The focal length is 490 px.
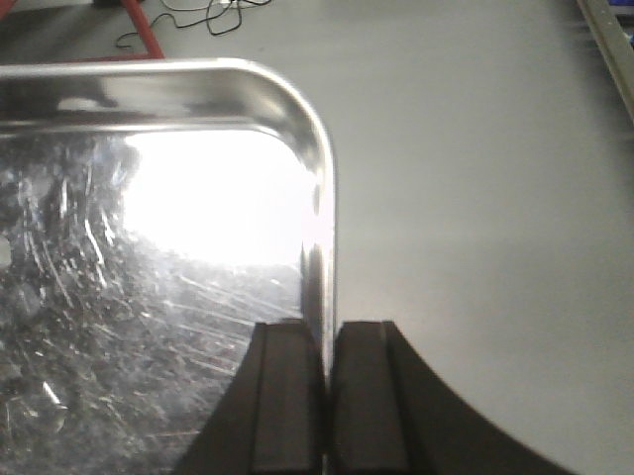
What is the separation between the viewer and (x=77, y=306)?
0.608ft

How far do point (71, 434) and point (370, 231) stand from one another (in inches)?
49.49

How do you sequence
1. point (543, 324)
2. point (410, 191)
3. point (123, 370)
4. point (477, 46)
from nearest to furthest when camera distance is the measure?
point (123, 370)
point (543, 324)
point (410, 191)
point (477, 46)

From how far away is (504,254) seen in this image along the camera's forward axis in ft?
4.216

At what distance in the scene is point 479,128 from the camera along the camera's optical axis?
1561mm

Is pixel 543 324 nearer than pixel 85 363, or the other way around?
pixel 85 363

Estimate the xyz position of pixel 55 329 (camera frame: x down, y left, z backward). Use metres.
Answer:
(0.040, 0.097, -0.185)

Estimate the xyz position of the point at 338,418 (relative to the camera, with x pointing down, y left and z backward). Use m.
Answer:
(0.035, -0.004, -0.088)

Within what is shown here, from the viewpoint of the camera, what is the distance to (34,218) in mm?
198

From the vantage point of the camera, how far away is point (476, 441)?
73mm

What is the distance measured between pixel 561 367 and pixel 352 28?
1.493 meters

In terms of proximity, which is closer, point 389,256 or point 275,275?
point 275,275

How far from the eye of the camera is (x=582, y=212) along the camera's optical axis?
1314 mm

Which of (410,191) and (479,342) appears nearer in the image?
(479,342)

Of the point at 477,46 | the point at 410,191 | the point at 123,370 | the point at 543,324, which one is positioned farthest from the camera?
the point at 477,46

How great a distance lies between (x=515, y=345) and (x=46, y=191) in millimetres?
1145

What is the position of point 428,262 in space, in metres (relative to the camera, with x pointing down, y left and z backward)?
(0.110, -0.300, -1.315)

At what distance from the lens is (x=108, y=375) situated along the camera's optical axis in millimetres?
177

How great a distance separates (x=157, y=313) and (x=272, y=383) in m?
0.101

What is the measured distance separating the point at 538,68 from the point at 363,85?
592 millimetres

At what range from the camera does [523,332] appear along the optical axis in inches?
45.62

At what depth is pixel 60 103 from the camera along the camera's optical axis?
19.8 cm

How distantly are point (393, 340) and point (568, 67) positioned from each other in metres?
1.830
